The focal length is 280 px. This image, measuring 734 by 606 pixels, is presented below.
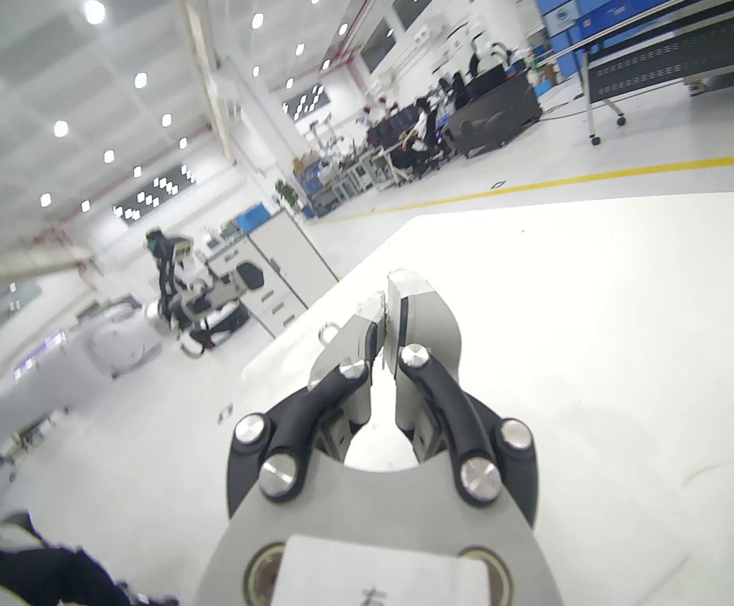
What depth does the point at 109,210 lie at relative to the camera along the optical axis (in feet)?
18.356

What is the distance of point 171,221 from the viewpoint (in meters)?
6.035

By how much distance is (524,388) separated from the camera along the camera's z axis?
0.239m

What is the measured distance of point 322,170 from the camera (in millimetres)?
5975

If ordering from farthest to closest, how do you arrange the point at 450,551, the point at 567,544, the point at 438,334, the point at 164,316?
the point at 164,316, the point at 567,544, the point at 438,334, the point at 450,551

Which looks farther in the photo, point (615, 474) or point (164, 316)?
point (164, 316)

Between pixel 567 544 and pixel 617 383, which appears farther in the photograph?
pixel 617 383

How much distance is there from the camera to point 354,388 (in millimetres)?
91

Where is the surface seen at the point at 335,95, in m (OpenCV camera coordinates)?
(-0.702, -4.425, 6.456)

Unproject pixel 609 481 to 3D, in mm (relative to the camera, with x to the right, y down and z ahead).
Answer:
(152, 125, 155)

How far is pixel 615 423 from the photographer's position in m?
0.179

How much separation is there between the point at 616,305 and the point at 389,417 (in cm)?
25.0

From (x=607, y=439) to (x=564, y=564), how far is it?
0.274 ft

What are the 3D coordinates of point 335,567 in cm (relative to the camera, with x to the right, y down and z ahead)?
(-0.6, 5.4, 4.8)

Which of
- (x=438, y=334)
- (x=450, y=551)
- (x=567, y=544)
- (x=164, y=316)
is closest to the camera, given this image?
(x=450, y=551)

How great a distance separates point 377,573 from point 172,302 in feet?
1.809

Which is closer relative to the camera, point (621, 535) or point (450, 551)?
point (450, 551)

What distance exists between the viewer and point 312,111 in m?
6.350

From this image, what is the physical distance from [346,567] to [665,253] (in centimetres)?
37.4

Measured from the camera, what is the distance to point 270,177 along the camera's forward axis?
6.370m

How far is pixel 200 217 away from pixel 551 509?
24.141 feet

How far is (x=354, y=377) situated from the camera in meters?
0.093

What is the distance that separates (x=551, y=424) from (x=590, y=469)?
3.9cm
